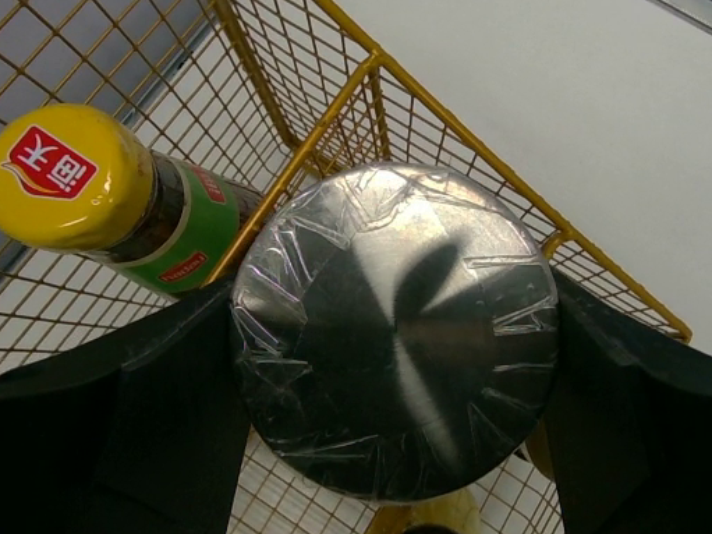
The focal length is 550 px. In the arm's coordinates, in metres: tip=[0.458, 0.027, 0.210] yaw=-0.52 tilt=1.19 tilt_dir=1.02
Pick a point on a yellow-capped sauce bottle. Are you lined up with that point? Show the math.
Yellow-capped sauce bottle: pixel (73, 183)
Where the gripper would land if it went straight down: (401, 274)
Offset right in the image ≈ -0.071 m
Offset up in the image ≈ 0.012 m
Image right, in the arm's axes = (cos(yaw), sin(yaw)) = (cos(-0.52), sin(-0.52)) = (0.868, -0.497)
Image up, in the arm's axes = (-sin(yaw), cos(yaw)) = (0.497, 0.868)
Move = offset right × image right + offset up × image up = -0.071 × (0.868, -0.497) + 0.012 × (0.497, 0.868) = (-0.056, 0.046) m
New position = tip + move = (0.458, 0.027) + (-0.056, 0.046) = (0.402, 0.073) m
Distance to move = √((-0.056)² + 0.046²) = 0.072 m
Lined up (within 0.02 m)? 0.072 ≥ 0.02, so no
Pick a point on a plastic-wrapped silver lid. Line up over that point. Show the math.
Plastic-wrapped silver lid: pixel (395, 297)
Where the gripper would land if it went straight down: (401, 274)
Offset right in the image ≈ -0.002 m
Offset up in the image ≈ -0.013 m
Image right, in the arm's axes = (cos(yaw), sin(yaw)) = (cos(-0.52), sin(-0.52)) = (0.868, -0.497)
Image up, in the arm's axes = (-sin(yaw), cos(yaw)) = (0.497, 0.868)
Move = offset right × image right + offset up × image up = -0.002 × (0.868, -0.497) + (-0.013) × (0.497, 0.868) = (-0.008, -0.010) m
New position = tip + move = (0.458, 0.027) + (-0.008, -0.010) = (0.450, 0.017) m
Distance to move = √((-0.008)² + (-0.010)²) = 0.013 m
Lined up to begin with (within 0.02 m)? 0.013 < 0.02, so yes
